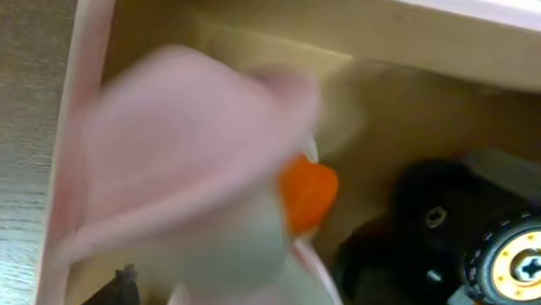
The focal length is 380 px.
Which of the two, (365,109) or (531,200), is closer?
(531,200)

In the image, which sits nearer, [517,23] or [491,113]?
[517,23]

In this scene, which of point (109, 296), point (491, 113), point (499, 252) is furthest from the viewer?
point (491, 113)

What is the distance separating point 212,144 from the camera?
0.259 feet

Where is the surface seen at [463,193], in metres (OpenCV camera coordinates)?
(0.067, 0.014, 0.136)

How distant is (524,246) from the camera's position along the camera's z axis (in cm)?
11.5

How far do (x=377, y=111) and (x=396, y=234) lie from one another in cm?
5.5

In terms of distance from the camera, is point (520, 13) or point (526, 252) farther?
point (526, 252)

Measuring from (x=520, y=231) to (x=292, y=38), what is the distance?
0.354ft

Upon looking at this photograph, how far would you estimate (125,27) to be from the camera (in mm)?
97

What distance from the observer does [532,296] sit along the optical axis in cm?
11.9

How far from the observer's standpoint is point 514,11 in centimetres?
7.9

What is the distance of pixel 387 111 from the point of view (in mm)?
174

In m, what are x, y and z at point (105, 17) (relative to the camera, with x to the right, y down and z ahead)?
(-0.040, -0.033, 0.088)

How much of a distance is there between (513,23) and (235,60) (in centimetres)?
11.6

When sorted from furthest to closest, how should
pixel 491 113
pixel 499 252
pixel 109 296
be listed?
pixel 491 113 > pixel 499 252 > pixel 109 296

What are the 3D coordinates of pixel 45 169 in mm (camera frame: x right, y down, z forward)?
(-121, 9, 192)

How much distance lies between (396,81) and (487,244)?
3.21 inches

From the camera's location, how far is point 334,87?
0.173 metres

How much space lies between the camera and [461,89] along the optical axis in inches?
6.73

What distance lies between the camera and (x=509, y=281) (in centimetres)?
11.7

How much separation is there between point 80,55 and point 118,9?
15 millimetres

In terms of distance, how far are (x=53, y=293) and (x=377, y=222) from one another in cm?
13.4
